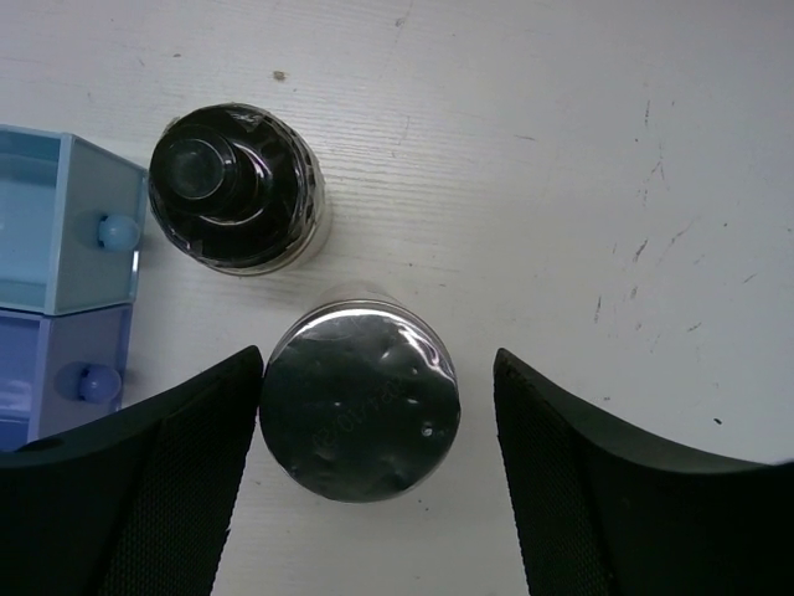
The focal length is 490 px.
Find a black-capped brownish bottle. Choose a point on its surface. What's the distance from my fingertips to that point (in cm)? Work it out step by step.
Where the fingertips would meet: at (376, 359), depth ≈ 14.9 cm
Black-capped brownish bottle: at (236, 185), depth ≈ 14.0 cm
Ahead = object depth − fingertip depth = 14.0 − 14.9 = -0.9 cm
Right of the fingertips ≈ -4.0 cm
Down from the fingertips ≈ -5.1 cm
Straight-line distance = √(ahead² + right² + down²) = √((-0.9)² + (-4.0)² + (-5.1)²) = 6.5 cm
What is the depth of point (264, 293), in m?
0.278
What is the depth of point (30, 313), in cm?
20.2
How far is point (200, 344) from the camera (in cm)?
27.7
